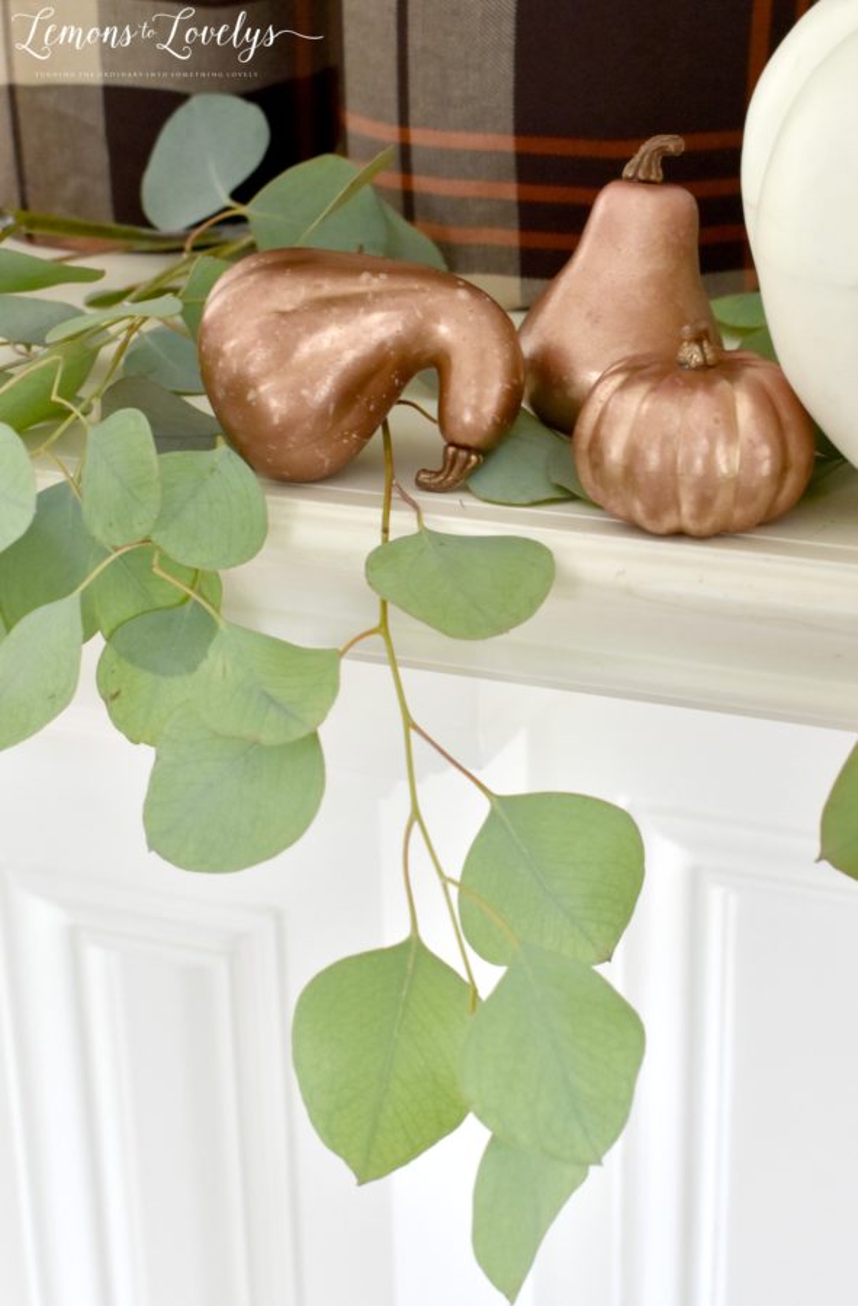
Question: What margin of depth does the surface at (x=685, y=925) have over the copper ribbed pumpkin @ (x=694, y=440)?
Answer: 15.4 centimeters

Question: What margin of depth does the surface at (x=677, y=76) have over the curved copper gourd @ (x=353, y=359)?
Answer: 17.5 centimeters

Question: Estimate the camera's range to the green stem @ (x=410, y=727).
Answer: 74.4 centimeters

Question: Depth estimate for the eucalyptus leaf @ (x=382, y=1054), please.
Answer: 72.3 centimeters

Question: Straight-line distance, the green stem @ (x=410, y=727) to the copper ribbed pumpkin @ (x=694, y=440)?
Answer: 12.2 centimeters

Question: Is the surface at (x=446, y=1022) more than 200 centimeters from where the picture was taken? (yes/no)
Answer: No

